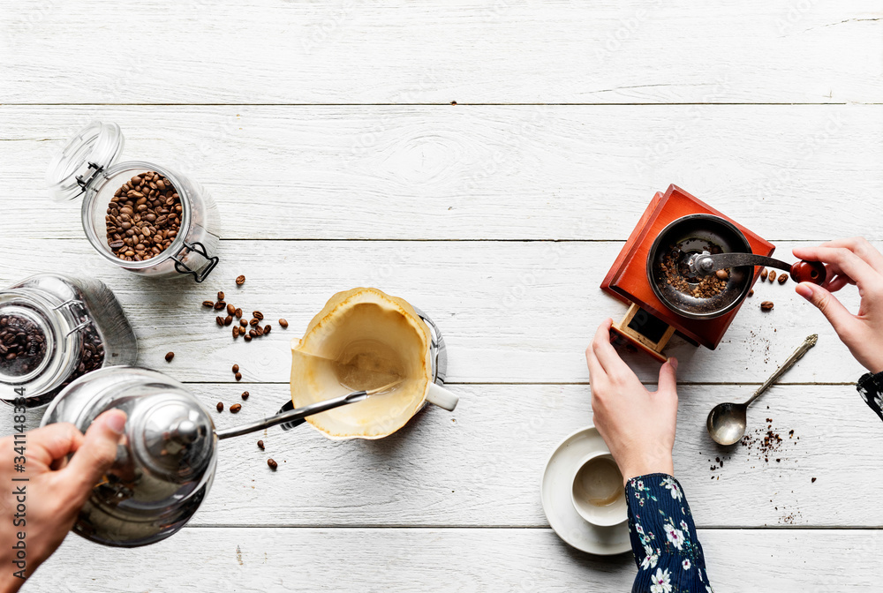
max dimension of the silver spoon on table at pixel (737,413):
0.137 m
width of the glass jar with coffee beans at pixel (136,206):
0.098 m
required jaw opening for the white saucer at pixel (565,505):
0.107 m
